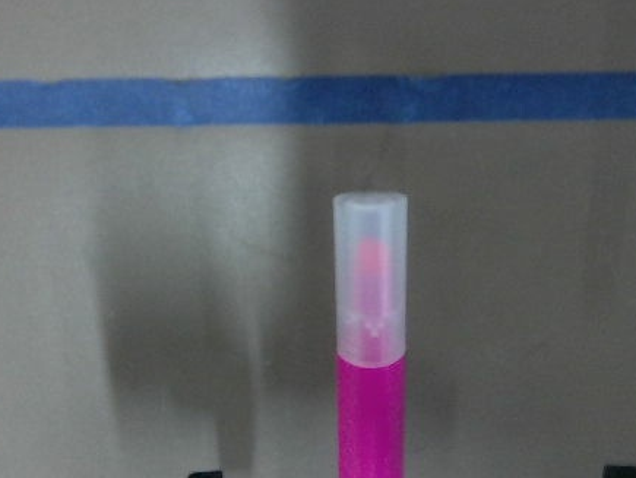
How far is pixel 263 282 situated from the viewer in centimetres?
15.5

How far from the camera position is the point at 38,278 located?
15.6cm

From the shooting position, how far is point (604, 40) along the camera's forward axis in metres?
0.14

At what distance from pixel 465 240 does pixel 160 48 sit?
78 millimetres

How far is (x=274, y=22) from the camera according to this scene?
141mm

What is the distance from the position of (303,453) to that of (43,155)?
0.09m

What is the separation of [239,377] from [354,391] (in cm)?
2.8

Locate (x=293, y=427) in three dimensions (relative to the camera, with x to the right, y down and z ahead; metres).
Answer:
(-0.006, 0.046, 0.164)

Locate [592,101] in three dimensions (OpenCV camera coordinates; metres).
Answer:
(0.059, -0.030, 0.143)

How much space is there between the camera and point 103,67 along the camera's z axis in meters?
0.14

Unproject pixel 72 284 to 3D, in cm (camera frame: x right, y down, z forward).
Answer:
(-5.5, 1.0, 15.6)

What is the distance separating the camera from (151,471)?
168 mm

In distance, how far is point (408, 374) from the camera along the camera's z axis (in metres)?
0.16

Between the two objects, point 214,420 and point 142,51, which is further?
point 214,420

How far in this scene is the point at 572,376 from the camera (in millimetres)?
159

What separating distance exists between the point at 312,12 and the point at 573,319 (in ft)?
0.30

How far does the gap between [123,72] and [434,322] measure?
0.09 metres

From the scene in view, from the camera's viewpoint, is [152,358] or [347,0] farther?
[152,358]

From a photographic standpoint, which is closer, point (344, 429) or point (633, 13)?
point (633, 13)

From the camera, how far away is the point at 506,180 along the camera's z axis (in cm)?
14.8

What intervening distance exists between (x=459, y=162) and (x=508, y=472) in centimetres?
7.9
